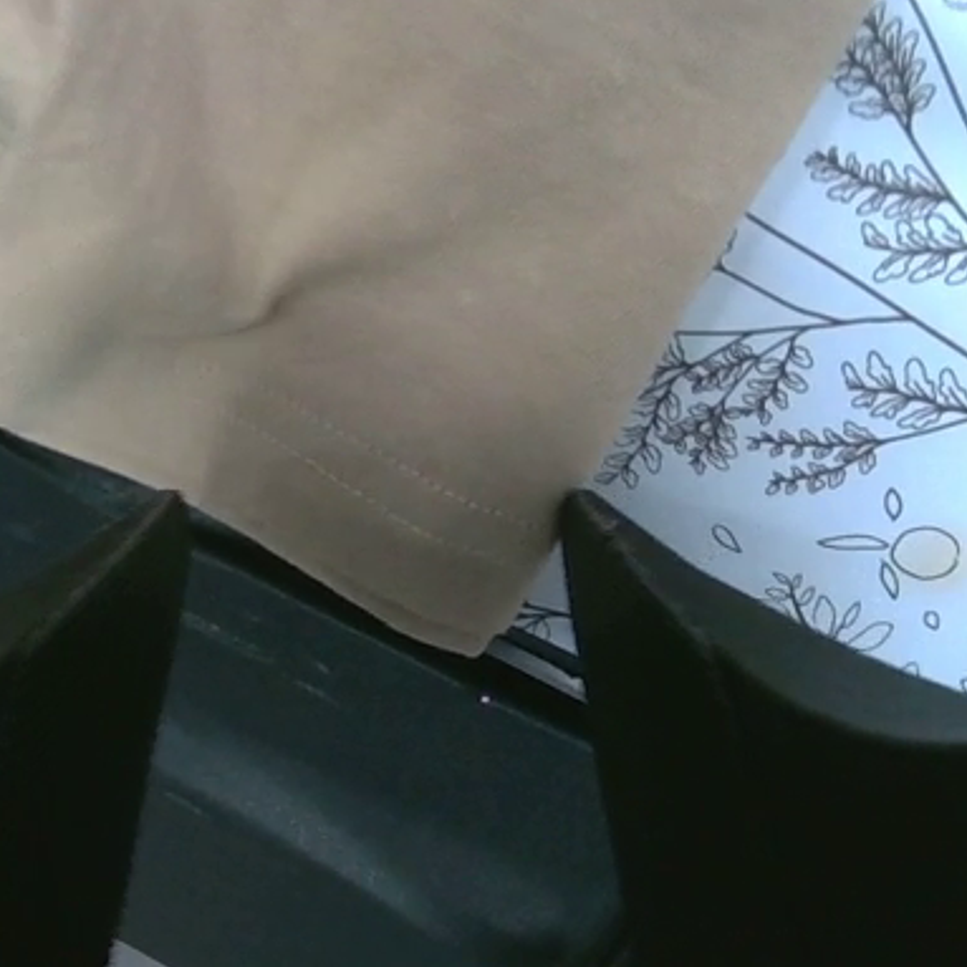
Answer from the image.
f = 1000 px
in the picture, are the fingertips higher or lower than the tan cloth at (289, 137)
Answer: lower
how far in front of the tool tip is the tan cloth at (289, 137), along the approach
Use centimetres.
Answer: approx. 3.2 cm
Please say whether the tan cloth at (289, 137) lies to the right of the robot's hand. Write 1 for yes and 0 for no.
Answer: 0
